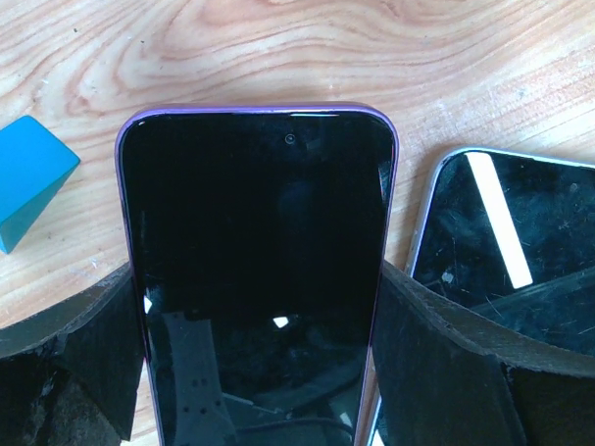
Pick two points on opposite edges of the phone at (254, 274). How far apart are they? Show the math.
Actual size ~ 7.1 cm
Endpoints: (133, 274), (378, 274)
Size in pixels = 378 - 133 = 245 px
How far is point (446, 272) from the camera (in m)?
0.142
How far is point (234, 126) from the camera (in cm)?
10.6
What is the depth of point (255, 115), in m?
0.105
